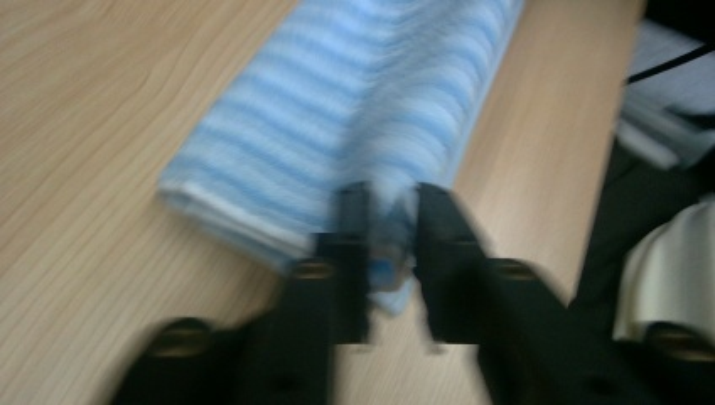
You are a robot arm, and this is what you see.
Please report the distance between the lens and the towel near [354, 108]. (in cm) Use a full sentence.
The towel near [354, 108] is at a depth of 20.1 cm.

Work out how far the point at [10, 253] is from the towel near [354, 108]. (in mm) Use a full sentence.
The segment joining the point at [10, 253] and the towel near [354, 108] has a length of 174 mm.

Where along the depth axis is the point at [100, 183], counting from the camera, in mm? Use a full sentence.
The z-distance from the camera to the point at [100, 183] is 179 mm.

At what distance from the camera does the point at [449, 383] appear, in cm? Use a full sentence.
The point at [449, 383] has a depth from the camera of 16.5 cm.

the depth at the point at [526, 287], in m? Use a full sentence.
From where the picture was taken, the point at [526, 287] is about 0.068 m away.

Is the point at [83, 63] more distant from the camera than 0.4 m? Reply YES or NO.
NO

